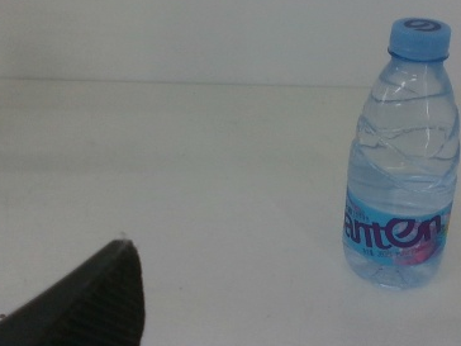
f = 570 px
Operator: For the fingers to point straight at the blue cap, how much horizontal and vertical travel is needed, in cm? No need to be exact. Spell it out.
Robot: six centimetres right; one centimetre up
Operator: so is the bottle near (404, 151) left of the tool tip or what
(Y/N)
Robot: N
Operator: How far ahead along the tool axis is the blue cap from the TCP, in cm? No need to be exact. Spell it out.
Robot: twenty centimetres
